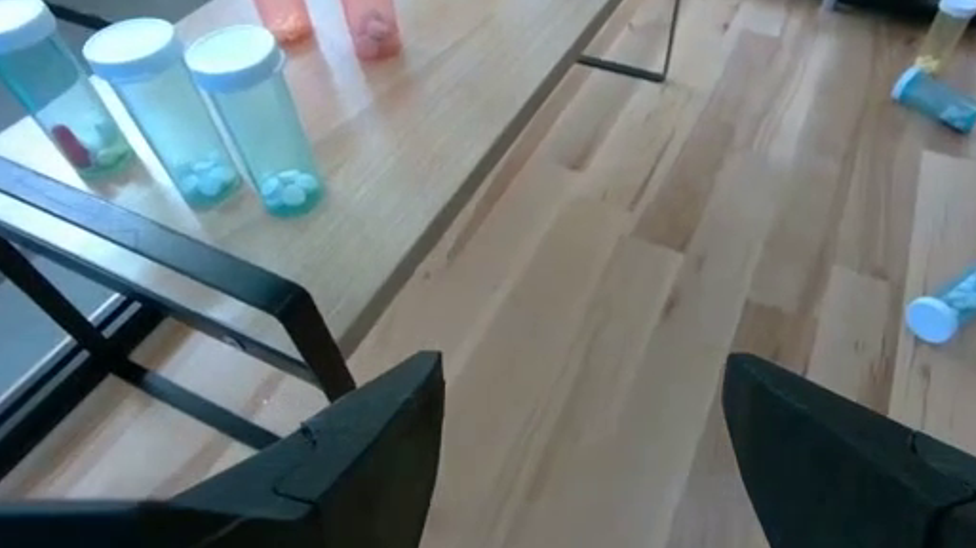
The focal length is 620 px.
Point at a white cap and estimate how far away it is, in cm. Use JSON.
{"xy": [234, 59], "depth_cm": 18.9}
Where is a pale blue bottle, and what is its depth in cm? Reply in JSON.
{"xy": [948, 309], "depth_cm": 33.8}
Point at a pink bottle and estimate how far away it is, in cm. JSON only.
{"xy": [381, 33], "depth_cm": 27.8}
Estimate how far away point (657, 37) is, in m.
0.56
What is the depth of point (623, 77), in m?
0.53
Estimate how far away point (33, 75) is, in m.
0.21
